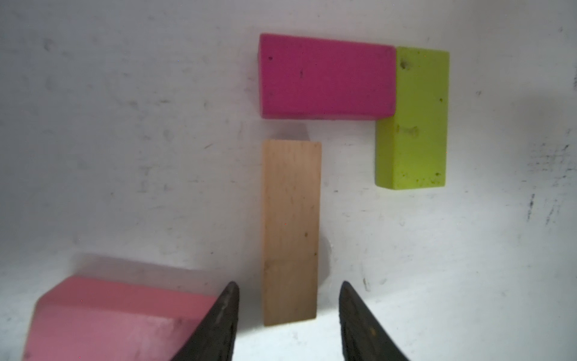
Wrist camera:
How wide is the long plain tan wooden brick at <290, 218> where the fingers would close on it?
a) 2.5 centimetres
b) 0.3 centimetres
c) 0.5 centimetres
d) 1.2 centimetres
a
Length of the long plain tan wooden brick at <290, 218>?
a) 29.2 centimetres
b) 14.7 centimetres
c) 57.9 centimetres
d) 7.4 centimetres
d
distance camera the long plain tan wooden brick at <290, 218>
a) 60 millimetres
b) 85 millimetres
b
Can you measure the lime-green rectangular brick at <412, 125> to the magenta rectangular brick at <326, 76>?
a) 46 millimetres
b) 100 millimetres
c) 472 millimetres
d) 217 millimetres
a
